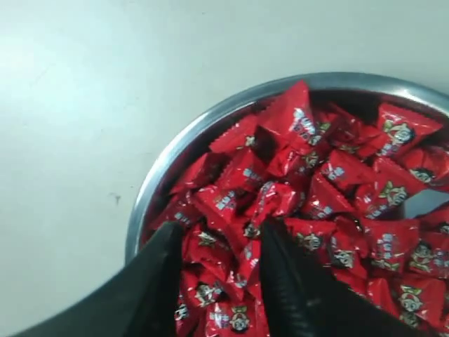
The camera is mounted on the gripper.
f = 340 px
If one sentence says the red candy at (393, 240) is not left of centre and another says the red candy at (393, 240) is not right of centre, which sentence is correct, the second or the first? the first
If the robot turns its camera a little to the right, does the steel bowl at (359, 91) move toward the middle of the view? yes
